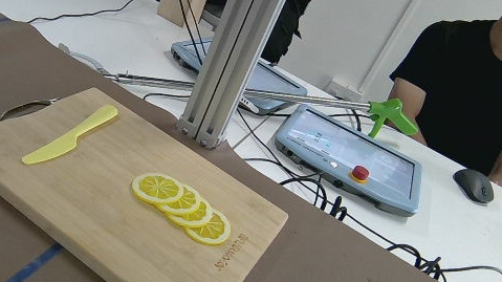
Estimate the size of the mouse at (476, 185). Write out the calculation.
Actual size: about 9.1 cm
Edge pixels: (462, 169), (490, 201)
Size in pixels = sqrt((490 - 462)^2 + (201 - 169)^2) = 43 px
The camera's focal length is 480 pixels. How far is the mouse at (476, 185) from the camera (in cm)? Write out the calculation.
Depth = focal length * actual size / size in pixels = 480 * 9.1 / 43 = 101.6 cm
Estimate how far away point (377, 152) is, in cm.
104.9
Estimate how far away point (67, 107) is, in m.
0.636
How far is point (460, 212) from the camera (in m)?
1.012
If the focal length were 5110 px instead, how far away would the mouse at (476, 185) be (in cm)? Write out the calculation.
Depth = focal length * actual size / size in pixels = 5110 * 9.1 / 43 = 1081.4 cm
